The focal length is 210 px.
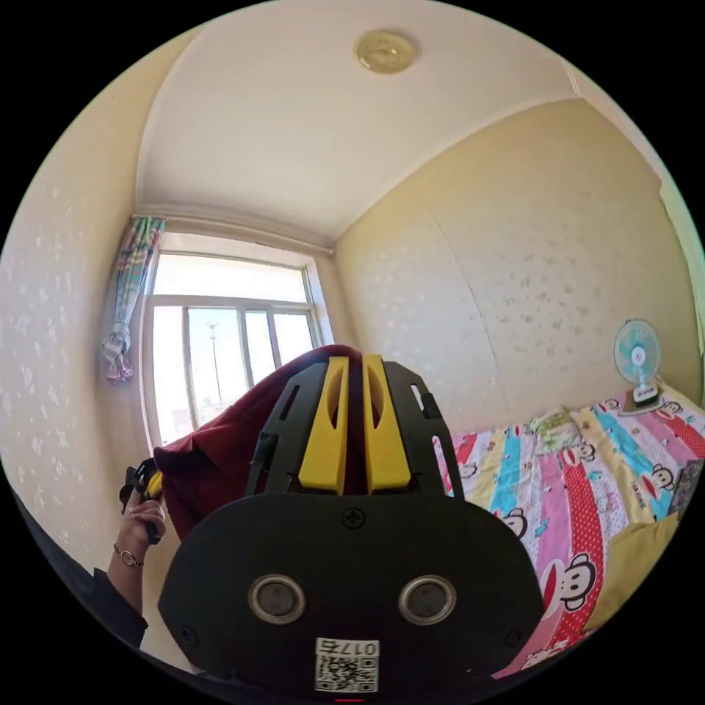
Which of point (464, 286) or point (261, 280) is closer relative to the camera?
point (464, 286)

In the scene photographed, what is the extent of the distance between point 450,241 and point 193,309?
2364 millimetres

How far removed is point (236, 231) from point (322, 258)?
1.145m

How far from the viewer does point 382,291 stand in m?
2.095

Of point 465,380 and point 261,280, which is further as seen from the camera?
point 261,280

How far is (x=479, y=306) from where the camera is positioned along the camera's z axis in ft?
4.638

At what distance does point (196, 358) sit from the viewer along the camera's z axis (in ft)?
4.814

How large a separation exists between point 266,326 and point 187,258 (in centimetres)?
115.4

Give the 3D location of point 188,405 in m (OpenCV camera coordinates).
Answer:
(-1.352, 0.376, 1.339)

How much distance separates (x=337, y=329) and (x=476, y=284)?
1517 mm

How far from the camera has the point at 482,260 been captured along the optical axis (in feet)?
4.379

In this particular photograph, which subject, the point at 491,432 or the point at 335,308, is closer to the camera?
the point at 491,432

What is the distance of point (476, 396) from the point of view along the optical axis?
148.3 centimetres

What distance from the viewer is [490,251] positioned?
1.270m

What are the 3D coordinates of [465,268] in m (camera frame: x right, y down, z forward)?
(0.922, -0.748, 1.448)

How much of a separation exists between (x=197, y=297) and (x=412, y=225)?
2150mm

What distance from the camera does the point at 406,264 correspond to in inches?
72.74

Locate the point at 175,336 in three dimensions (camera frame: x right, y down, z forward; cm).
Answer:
(-153.1, -19.6, 136.6)

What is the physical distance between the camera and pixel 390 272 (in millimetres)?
1993

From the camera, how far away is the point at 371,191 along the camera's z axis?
6.005 ft

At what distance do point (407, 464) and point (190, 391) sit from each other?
6.253 ft
